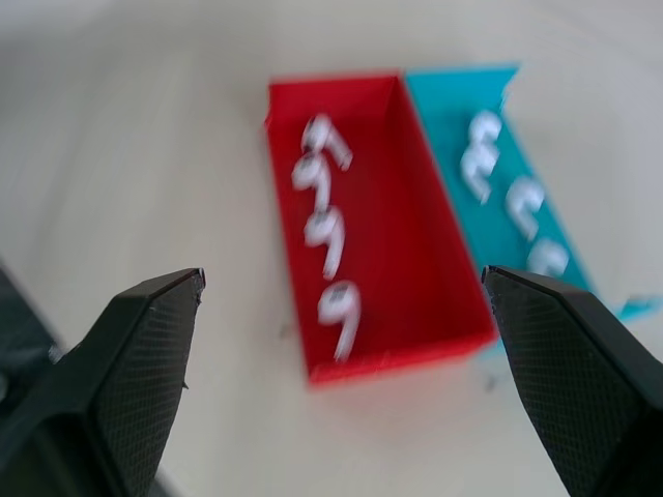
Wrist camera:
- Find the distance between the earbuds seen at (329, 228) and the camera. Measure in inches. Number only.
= 8.2
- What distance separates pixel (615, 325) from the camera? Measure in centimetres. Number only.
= 6.7
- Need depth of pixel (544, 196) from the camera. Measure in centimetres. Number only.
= 24.0
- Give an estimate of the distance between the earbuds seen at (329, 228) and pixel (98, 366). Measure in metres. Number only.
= 0.157
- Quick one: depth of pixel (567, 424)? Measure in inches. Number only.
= 2.7
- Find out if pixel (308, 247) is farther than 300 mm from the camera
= No
